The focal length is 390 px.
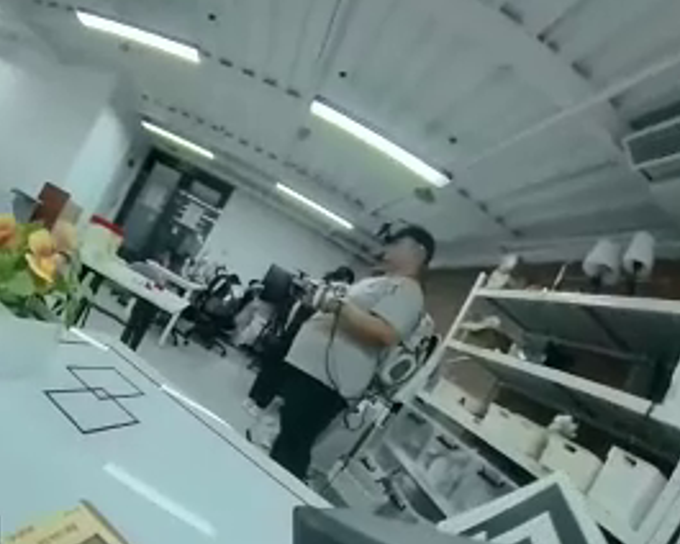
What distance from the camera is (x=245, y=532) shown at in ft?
0.96

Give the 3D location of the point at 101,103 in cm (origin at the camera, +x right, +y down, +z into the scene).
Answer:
(-265.5, -219.7, 399.0)

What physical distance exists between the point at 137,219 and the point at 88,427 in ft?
16.12

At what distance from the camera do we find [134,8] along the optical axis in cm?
309.2

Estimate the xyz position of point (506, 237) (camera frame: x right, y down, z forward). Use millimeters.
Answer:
(1887, -404, 4729)

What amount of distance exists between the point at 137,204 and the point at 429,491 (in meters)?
4.47

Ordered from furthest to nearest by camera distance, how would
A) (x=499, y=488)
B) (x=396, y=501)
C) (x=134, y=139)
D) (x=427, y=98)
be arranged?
(x=134, y=139) → (x=427, y=98) → (x=396, y=501) → (x=499, y=488)

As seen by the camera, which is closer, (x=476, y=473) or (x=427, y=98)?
(x=476, y=473)

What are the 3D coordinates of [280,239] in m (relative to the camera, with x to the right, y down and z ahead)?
(-0.772, -0.444, 5.374)

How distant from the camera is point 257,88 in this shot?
398.8cm

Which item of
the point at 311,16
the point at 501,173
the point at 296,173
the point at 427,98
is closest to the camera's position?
the point at 311,16

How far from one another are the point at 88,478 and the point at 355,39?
322.2 centimetres

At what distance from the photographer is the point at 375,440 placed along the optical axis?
2886 mm

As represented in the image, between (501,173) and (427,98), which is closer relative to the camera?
(427,98)

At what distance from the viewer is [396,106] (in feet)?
11.38

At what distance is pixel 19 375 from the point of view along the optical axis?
10.26 inches

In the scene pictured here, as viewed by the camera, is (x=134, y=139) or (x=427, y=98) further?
(x=134, y=139)

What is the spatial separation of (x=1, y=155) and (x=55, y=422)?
16.975ft

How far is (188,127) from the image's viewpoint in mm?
4844

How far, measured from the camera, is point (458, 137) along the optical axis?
3494 mm

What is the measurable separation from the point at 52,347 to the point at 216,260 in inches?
191.67

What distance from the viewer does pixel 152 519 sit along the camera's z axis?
0.23 meters

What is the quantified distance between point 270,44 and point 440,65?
1.41 m
